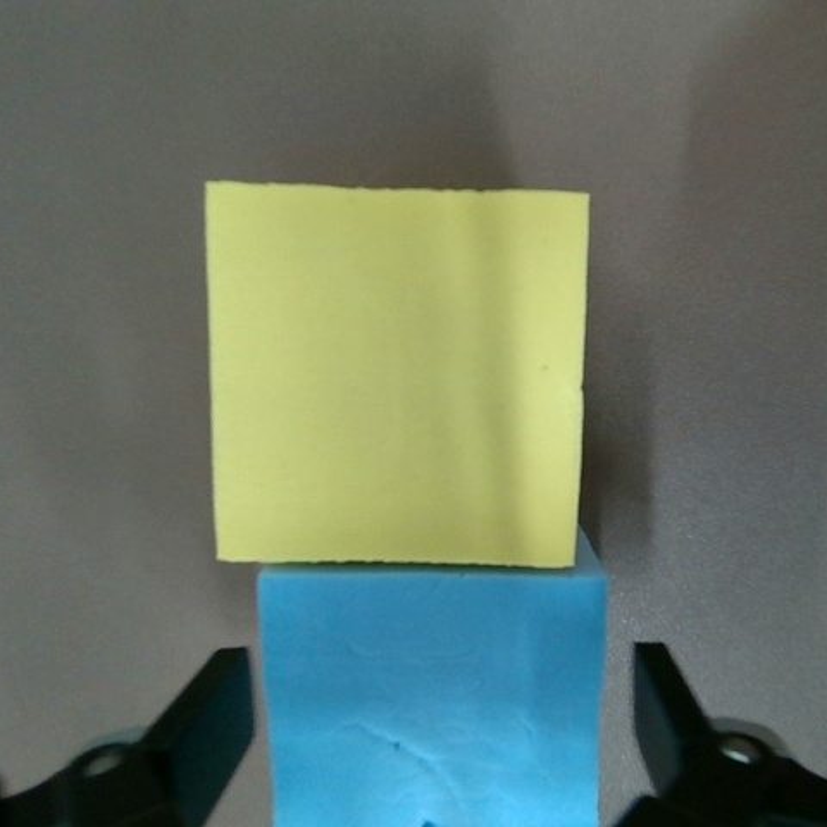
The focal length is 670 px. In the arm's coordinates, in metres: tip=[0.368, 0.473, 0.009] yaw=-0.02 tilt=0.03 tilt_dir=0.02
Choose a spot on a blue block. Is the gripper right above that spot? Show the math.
Blue block: pixel (431, 690)
Spot straight below the gripper: (442, 658)
Error right in the image ≈ 0.000 m
Error up in the image ≈ 0.020 m, ignoring height (the point only appears below the landing spot because of the viewpoint)
Image right, in the arm's axes = (cos(yaw), sin(yaw)) = (cos(-0.02), sin(-0.02)) = (1.000, -0.020)
Image up, in the arm's axes = (-sin(yaw), cos(yaw)) = (0.020, 1.000)
Move = error right × image right + error up × image up = 0.000 × (1.000, -0.020) + 0.020 × (0.020, 1.000) = (0.000, 0.020) m
New position = tip + move = (0.368, 0.473) + (0.000, 0.020) = (0.368, 0.493) m
Distance to move = √(0.000² + 0.020²) = 0.02000 m
Lined up (within 0.02 m)? 0.02000 ≥ 0.02, so no
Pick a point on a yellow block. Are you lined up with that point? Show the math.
Yellow block: pixel (397, 371)
Spot straight below the gripper: (442, 658)
Error right in the image ≈ -0.005 m
Error up in the image ≈ 0.073 m
Image right, in the arm's axes = (cos(yaw), sin(yaw)) = (cos(-0.02), sin(-0.02)) = (1.000, -0.020)
Image up, in the arm's axes = (-sin(yaw), cos(yaw)) = (0.020, 1.000)
Move = error right × image right + error up × image up = -0.005 × (1.000, -0.020) + 0.073 × (0.020, 1.000) = (-0.004, 0.073) m
New position = tip + move = (0.368, 0.473) + (-0.004, 0.073) = (0.364, 0.546) m
Distance to move = √((-0.004)² + 0.073²) = 0.073 m
Lined up (within 0.02 m)? 0.073 ≥ 0.02, so no
